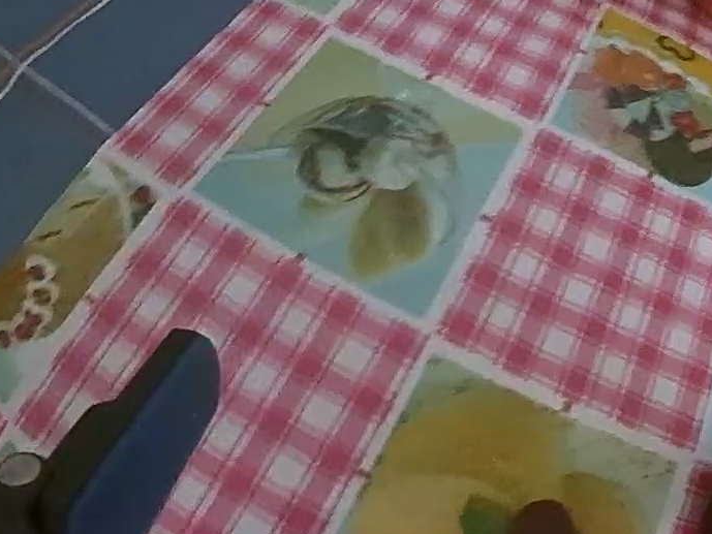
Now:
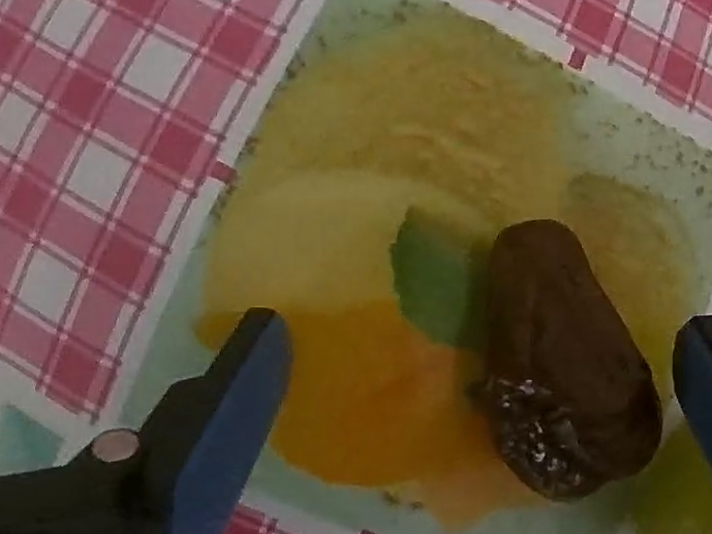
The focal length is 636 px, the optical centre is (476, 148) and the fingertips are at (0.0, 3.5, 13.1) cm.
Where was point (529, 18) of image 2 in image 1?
[538, 384]
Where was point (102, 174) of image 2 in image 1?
[289, 470]
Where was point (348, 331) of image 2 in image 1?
out of view
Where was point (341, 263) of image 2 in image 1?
[431, 523]
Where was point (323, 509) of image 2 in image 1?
out of view
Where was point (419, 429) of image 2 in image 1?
out of view
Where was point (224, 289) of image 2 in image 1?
out of view
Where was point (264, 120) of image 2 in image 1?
[386, 446]
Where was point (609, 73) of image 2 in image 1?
[586, 413]
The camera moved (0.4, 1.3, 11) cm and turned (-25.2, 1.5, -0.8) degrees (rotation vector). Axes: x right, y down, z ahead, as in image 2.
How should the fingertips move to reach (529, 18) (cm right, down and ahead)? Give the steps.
Match in image 1: (538, 384)
Lens distortion: too large to triangulate
Depth: about 14.6 cm
Right of the camera = (x - centre x) * depth / focal length = (529 - 476) * 14.6 / 636 = 1.2 cm
Down from the camera = (y - centre y) * depth / focal length = (18 - 148) * 14.6 / 636 = -3.0 cm
Offset = (right, down, depth) - fingertips = (1.2, -3.0, 14.6) - (0.0, 3.5, 13.1) = (1.2, -6.5, 1.5) cm
Between the fingers? no
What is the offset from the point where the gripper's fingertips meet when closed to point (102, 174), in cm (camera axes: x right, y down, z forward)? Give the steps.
Match in image 1: (289, 470)
Lens distortion: large, but it has little effect on this depth
Without the rotation = (289, 470) rotated by (25.2, -1.5, 0.8) degrees = (290, 165)
Disparity in x = 290 - 102 = 188 px
Pixels from centre = 290 - 476 = -186 px
Depth = (focal length * move right - pixels from centre * move ahead) / disparity = (636 * 0.4 - (-186) * 11) / 188 = (254.4 - (-2046)) / 188 = 2300.4 / 188 = 12.2 cm
Right of the camera: about -8.2 cm
Down from the camera: about 0.6 cm
Offset = (right, down, depth) - fingertips = (-8.2, 0.6, 12.2) - (0.0, 3.5, 13.1) = (-8.2, -2.9, -0.9) cm
Between the fingers? no
